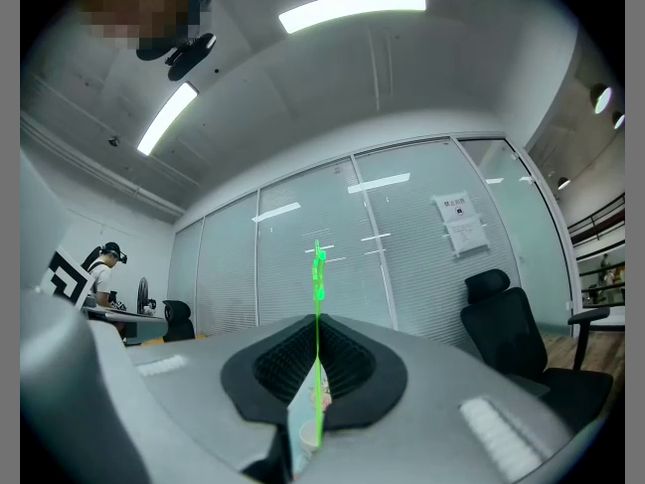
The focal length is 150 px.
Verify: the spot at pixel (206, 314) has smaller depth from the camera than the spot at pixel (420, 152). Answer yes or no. no
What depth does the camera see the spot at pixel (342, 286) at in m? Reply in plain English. From the lens, the spot at pixel (342, 286) is about 1.09 m away.
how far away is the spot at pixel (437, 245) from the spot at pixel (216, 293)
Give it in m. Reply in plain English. The spot at pixel (216, 293) and the spot at pixel (437, 245) sit about 2.23 m from each other.
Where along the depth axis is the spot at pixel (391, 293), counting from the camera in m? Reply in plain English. In this image, the depth of the spot at pixel (391, 293) is roughly 0.98 m.
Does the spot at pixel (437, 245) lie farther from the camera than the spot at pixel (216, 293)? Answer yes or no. no
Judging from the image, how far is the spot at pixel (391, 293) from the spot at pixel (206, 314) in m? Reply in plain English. Straight-line distance, the spot at pixel (391, 293) to the spot at pixel (206, 314): 2.03 m.
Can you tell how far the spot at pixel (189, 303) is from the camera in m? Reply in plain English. From the viewpoint of this photo, the spot at pixel (189, 303) is 1.61 m away.
